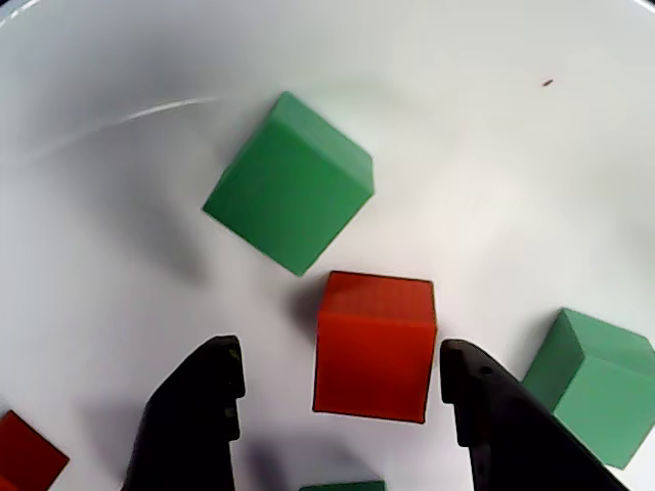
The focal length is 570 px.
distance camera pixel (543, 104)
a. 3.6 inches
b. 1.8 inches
a

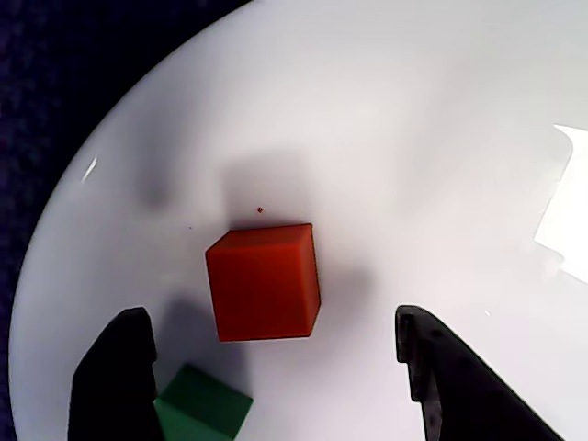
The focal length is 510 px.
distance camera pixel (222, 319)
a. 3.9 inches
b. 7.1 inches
a

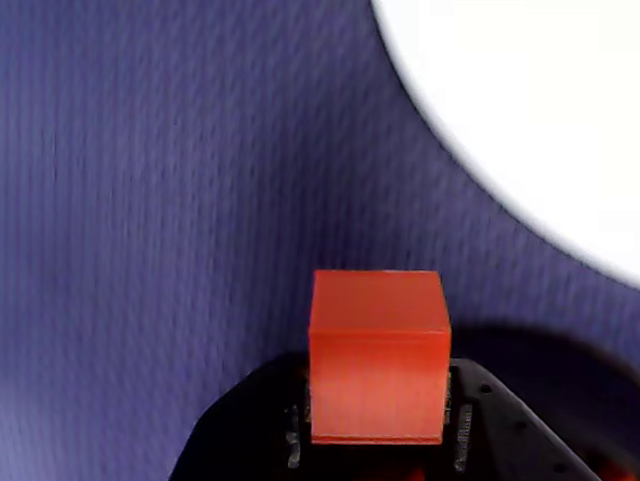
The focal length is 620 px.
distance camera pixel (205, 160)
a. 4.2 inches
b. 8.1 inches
b

